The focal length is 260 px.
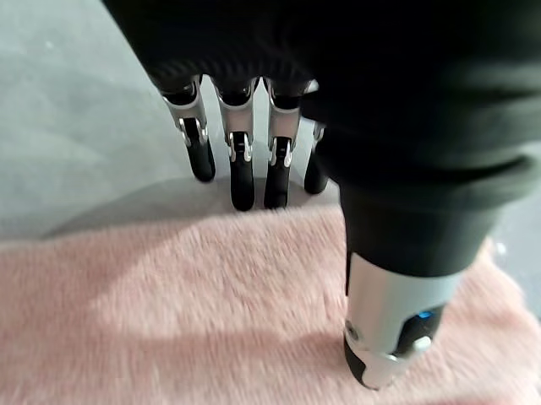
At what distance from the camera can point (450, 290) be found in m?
0.078

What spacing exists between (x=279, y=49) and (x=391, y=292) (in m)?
0.072

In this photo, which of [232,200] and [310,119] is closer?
[310,119]

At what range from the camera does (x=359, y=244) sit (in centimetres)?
7.7

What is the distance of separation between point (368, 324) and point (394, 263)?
1.26 inches

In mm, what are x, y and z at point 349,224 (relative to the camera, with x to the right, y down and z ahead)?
(22, 2, 77)

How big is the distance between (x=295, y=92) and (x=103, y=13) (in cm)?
12.1

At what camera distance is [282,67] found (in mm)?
70

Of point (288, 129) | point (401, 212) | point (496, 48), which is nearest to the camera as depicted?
point (496, 48)

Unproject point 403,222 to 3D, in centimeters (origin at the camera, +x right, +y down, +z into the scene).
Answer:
(3.0, 0.1, 6.3)

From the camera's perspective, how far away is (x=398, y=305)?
0.081m

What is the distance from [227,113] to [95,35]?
91 millimetres

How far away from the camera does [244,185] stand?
142 mm

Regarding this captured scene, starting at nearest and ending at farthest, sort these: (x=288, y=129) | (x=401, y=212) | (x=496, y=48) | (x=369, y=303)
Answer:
(x=496, y=48) → (x=401, y=212) → (x=369, y=303) → (x=288, y=129)

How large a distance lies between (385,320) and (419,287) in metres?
0.020

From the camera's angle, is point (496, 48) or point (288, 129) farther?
point (288, 129)

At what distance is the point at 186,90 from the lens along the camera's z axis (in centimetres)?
11.5

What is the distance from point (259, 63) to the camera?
6.9 centimetres

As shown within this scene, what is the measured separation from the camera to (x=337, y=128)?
0.197 ft

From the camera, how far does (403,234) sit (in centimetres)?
6.5

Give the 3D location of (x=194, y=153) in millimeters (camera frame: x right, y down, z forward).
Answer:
(-43, -34, 139)

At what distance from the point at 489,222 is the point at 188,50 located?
85 mm
